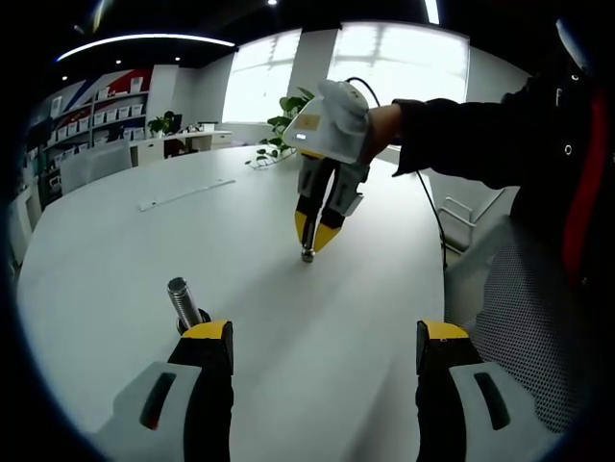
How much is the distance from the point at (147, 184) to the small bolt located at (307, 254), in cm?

Roughly 58.1 centimeters

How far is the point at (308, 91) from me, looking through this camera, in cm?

Roughly 74.3 centimeters

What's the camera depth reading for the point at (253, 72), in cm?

Roughly 275.4 centimeters

